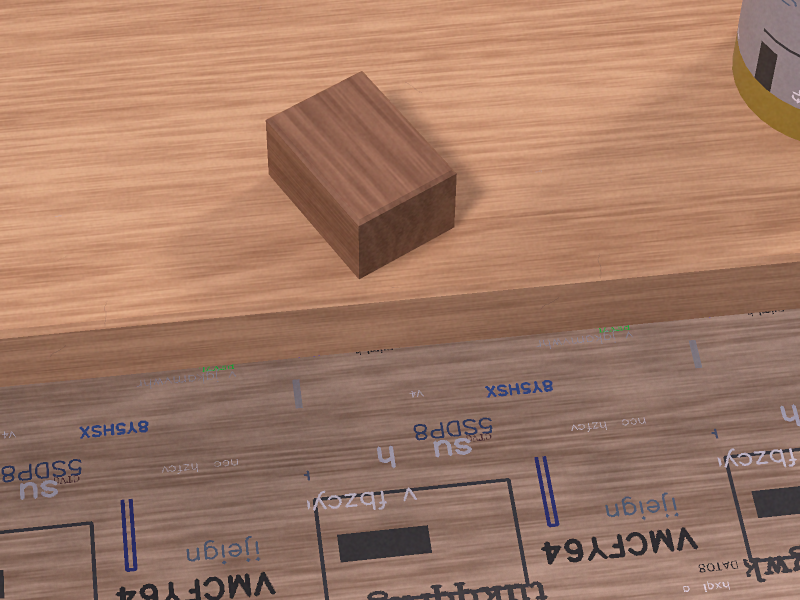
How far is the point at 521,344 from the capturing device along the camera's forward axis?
5.936 feet

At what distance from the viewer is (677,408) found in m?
1.775

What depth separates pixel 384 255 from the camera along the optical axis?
73.9cm

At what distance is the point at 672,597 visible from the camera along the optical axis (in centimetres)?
167.7

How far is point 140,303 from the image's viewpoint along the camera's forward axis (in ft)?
2.411

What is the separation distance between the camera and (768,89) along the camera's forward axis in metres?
0.770

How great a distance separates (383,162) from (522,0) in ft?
0.374

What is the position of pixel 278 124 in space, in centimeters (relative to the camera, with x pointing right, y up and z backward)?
(-3.9, 5.6, -74.0)

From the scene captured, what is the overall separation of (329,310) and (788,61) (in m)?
0.169

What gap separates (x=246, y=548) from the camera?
5.571 feet

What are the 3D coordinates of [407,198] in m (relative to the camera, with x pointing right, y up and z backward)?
(0.002, 0.032, -0.724)

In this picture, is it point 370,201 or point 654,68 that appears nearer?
point 370,201

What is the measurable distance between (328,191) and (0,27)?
152 mm

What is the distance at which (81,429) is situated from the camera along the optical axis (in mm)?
1758

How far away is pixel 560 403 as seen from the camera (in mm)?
1777

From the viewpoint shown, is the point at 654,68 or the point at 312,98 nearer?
the point at 312,98

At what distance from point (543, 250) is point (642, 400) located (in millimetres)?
1044

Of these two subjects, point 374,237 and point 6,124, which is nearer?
point 374,237

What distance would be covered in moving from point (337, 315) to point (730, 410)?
1.071 m

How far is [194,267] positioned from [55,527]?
3.272 feet

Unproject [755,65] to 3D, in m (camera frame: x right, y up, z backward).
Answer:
(0.117, 0.077, -0.770)
